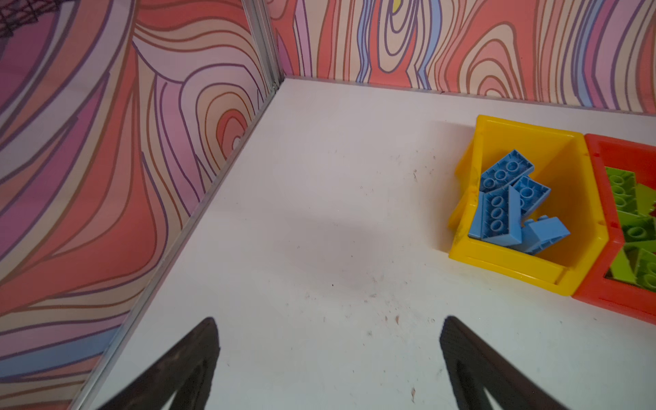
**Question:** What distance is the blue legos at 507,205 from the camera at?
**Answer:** Roughly 27.0 cm from the viewpoint.

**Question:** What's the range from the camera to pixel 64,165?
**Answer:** It's roughly 24.4 cm from the lens.

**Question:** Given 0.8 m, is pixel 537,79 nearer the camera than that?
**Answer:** Yep

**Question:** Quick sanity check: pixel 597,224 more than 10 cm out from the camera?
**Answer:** Yep

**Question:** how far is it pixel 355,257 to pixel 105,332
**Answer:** Around 34.9 cm, point to point.

